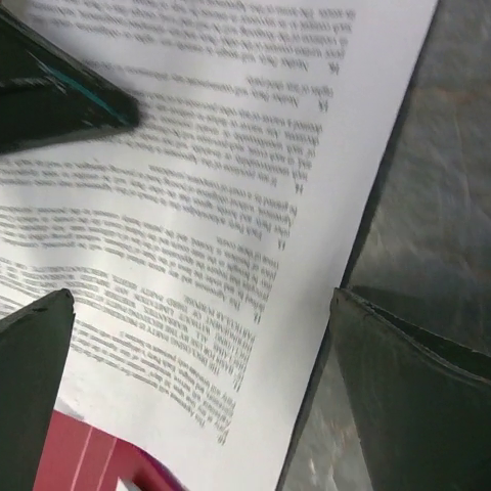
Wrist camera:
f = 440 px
Input: how far sideways is the red folder at (89, 459) from the tool tip
In inches, please. Return JSON. Count left as positive.
Output: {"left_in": 2.5}
